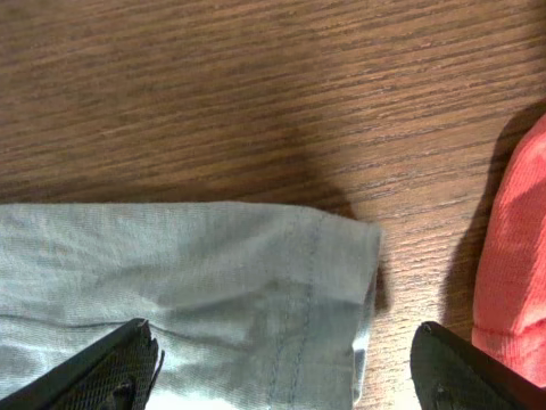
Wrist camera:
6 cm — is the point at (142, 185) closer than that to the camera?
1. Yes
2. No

2

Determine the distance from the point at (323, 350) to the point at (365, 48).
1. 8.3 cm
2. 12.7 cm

1

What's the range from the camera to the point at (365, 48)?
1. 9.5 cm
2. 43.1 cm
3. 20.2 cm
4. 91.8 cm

1

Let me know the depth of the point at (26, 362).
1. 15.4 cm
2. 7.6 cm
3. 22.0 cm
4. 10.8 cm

4

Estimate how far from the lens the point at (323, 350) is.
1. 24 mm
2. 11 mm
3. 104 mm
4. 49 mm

3

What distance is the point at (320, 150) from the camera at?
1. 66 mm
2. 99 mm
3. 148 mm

2

